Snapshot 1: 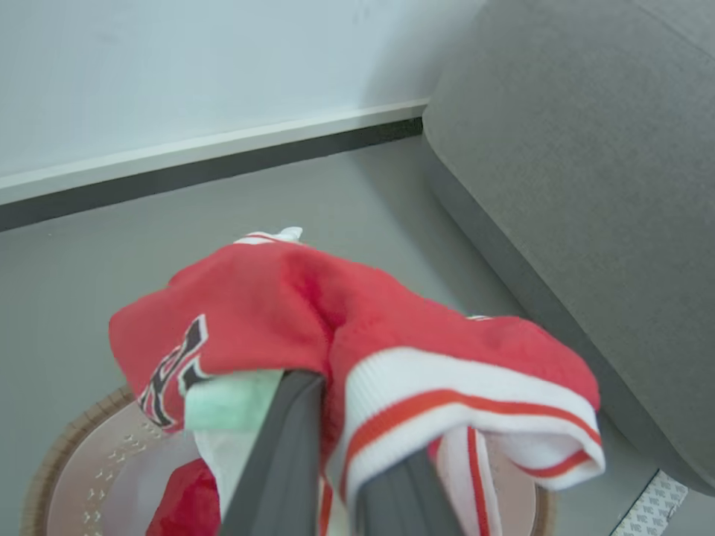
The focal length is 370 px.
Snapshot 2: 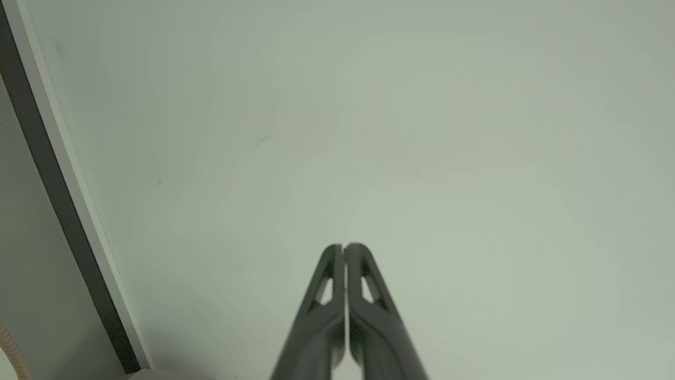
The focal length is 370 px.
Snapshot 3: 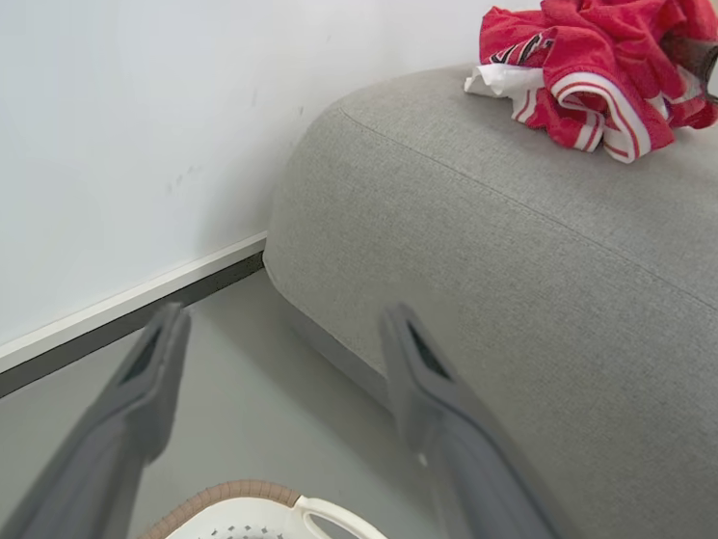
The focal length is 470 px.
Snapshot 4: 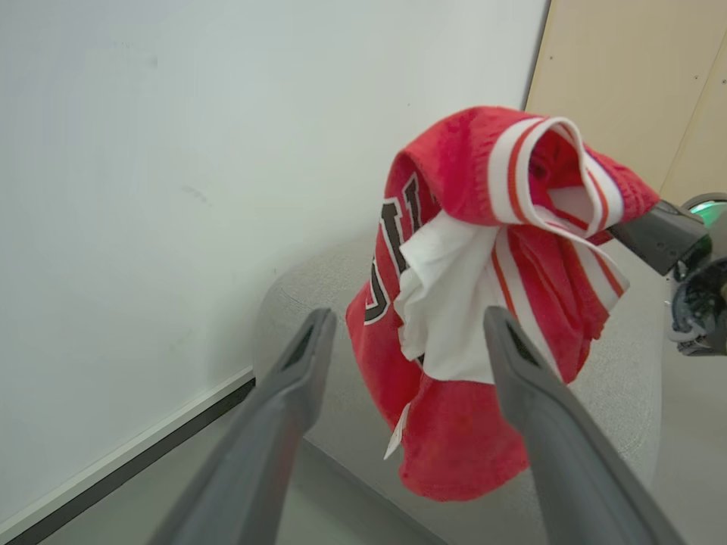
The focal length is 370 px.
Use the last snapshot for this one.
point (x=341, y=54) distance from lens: 682 millimeters
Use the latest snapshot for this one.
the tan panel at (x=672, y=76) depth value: 1039 millimeters
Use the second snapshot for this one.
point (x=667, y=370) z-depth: 743 millimeters
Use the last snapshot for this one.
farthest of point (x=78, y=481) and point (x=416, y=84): point (x=416, y=84)
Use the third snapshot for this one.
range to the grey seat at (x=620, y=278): 371 millimeters
